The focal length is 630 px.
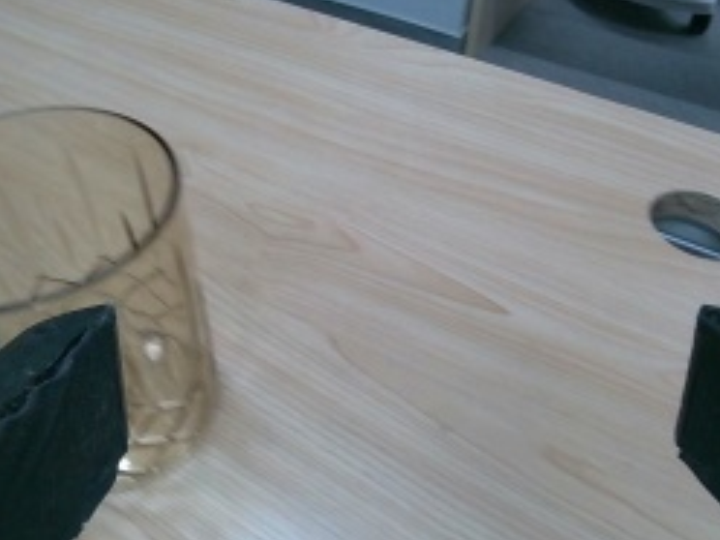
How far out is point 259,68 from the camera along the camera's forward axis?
399 mm

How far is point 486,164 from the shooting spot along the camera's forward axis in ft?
1.12

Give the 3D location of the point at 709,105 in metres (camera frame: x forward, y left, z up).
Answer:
(1.487, -0.812, 0.380)

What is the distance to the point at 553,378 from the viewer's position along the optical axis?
0.25m

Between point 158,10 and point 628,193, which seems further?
point 158,10

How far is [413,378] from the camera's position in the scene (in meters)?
0.24

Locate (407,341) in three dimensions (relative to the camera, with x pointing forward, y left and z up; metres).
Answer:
(0.256, -0.019, -0.029)

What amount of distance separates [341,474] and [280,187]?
0.16 meters

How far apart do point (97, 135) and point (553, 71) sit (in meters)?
1.57

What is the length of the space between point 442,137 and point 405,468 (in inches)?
7.85

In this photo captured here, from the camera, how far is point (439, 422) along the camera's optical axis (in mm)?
231

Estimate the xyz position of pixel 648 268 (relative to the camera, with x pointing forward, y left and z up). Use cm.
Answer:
(29.1, -13.2, 0.0)

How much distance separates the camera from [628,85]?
5.045 ft

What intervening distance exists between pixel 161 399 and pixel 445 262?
147 mm

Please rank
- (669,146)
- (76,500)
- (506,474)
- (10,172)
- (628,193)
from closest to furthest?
(76,500) < (10,172) < (506,474) < (628,193) < (669,146)

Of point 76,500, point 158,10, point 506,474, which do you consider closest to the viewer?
point 76,500

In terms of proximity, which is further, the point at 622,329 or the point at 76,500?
the point at 622,329

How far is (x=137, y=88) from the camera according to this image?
1.241 feet

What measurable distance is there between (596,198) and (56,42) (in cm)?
35.0

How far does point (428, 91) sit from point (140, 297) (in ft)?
0.91

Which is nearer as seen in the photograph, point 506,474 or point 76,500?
point 76,500

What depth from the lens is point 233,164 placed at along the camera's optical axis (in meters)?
0.33

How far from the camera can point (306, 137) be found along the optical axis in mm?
349
